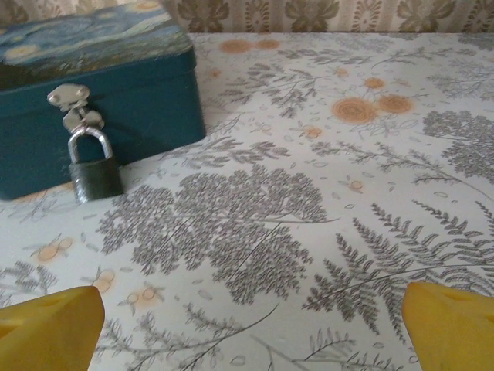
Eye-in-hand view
Rejecting the object shown higher in the frame, which of the padlock or the swirl-painted tin lid would be chosen?
Options: the swirl-painted tin lid | the padlock
Answer: the padlock
Which of the swirl-painted tin lid or the padlock would a wiper moving upward from the image's bottom border reach sooner?
Options: the swirl-painted tin lid | the padlock
Answer: the padlock
If the camera had to face the swirl-painted tin lid squarely, which way would it rotate, right or left?
Options: right | left
Answer: left
If I rotate the picture 90 degrees clockwise, is the gripper below or above the swirl-painted tin lid?
Options: below | above
Answer: below
